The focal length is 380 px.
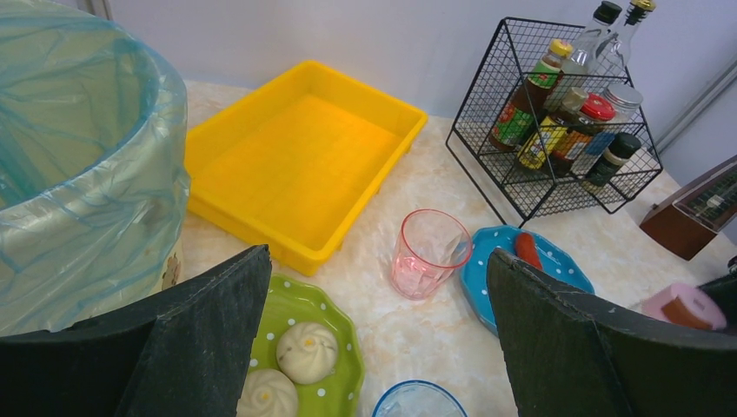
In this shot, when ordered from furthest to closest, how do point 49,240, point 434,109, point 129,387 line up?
1. point 434,109
2. point 49,240
3. point 129,387

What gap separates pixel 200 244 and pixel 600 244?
0.611 metres

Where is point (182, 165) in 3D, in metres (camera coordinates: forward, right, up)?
(0.260, -0.134, 0.030)

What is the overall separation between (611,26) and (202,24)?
0.650 metres

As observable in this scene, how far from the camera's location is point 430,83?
29.47 inches

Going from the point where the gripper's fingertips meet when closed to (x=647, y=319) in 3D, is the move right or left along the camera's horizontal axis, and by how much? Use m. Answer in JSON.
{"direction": "right", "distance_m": 0.060}

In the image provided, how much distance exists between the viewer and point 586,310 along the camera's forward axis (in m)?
0.084

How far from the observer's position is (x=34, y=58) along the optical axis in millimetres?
280

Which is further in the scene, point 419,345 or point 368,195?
point 368,195

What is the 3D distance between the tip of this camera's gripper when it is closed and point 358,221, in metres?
0.381

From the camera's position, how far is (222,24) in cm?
62.0

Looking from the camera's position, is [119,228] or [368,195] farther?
[368,195]

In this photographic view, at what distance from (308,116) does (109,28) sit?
40.4cm

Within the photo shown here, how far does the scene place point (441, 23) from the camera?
66.3 centimetres

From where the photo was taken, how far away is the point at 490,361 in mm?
433

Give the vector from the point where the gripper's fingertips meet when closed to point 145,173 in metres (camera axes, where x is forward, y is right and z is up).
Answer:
(0.061, -0.129, 0.039)

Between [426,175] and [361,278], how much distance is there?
0.244 metres

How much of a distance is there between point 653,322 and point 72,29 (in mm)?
373

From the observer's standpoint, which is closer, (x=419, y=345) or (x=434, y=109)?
(x=419, y=345)

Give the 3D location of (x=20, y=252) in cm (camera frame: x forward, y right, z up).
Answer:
(16.1, -15.4, -1.9)

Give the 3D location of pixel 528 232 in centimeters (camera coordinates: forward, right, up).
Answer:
(56.2, 23.1, -3.5)

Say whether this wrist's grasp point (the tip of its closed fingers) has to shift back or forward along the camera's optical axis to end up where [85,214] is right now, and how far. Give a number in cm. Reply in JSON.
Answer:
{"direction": "forward", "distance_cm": 3.2}

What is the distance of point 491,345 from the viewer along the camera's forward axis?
44.7 cm

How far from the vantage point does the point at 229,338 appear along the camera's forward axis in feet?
0.359

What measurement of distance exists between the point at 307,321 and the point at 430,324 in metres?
0.147

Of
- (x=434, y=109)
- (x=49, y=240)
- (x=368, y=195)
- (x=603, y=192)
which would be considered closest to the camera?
(x=49, y=240)

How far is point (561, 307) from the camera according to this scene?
8.8 cm
